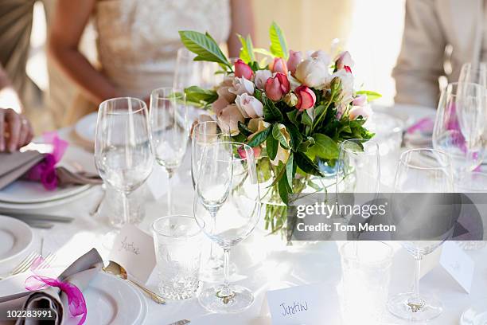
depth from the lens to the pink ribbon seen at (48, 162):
63.5 inches
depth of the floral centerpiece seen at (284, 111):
52.8 inches
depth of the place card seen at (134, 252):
53.3 inches
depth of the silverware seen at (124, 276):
52.6 inches
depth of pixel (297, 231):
55.6 inches
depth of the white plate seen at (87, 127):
74.8 inches
